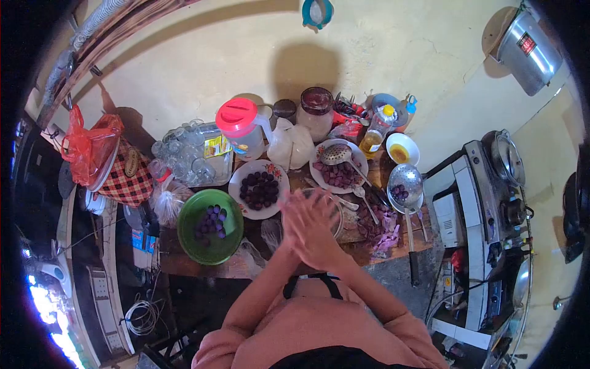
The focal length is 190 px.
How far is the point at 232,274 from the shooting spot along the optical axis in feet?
1.792

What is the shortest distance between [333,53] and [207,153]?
0.603 meters

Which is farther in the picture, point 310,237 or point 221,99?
point 221,99

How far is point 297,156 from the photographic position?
656 mm

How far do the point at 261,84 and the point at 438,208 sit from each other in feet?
5.537

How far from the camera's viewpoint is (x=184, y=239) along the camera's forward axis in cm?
52.0

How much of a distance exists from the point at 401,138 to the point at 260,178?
0.583 metres

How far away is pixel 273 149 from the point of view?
60.0 centimetres

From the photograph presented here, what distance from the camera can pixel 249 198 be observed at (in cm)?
62.8

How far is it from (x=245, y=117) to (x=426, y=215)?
0.755 metres

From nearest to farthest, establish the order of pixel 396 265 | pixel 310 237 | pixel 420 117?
1. pixel 310 237
2. pixel 420 117
3. pixel 396 265

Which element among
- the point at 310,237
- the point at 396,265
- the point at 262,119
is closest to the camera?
the point at 310,237

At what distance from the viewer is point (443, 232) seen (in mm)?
1350

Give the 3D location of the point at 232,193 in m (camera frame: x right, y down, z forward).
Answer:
(-0.244, 0.026, 0.630)

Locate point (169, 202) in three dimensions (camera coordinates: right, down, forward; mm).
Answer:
(-463, 60, 535)

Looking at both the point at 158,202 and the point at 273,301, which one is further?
the point at 158,202

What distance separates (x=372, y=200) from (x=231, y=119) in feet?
1.744

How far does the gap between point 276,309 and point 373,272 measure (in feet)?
3.864

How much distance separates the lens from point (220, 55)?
0.429m

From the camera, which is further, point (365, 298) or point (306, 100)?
point (306, 100)

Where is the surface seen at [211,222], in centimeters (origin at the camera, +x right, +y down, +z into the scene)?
(-32.2, 12.9, 60.1)

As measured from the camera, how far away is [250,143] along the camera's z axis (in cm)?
59.2

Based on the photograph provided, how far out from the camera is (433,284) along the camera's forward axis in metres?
1.268
